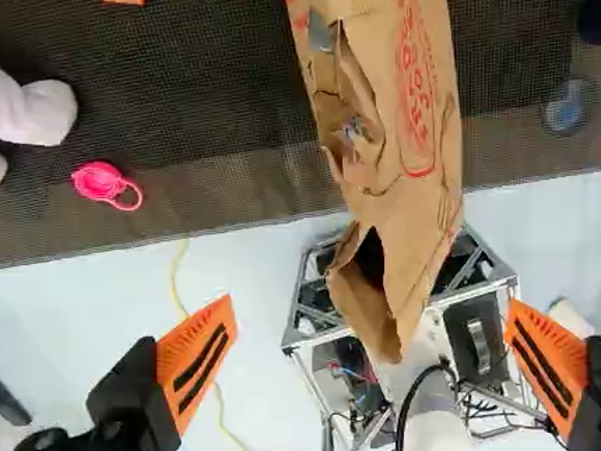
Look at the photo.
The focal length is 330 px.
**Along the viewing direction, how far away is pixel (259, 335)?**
Close to 146.3 centimeters.

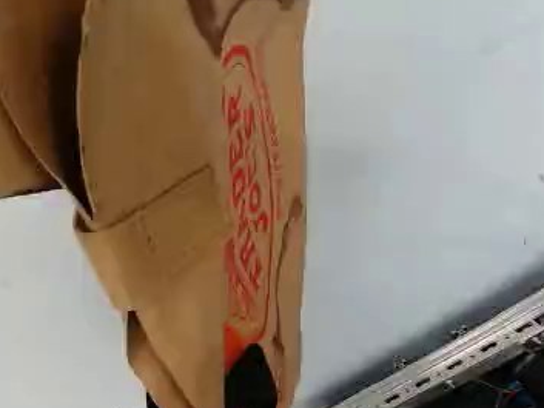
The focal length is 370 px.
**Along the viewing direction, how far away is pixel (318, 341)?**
Close to 57.7 centimeters.

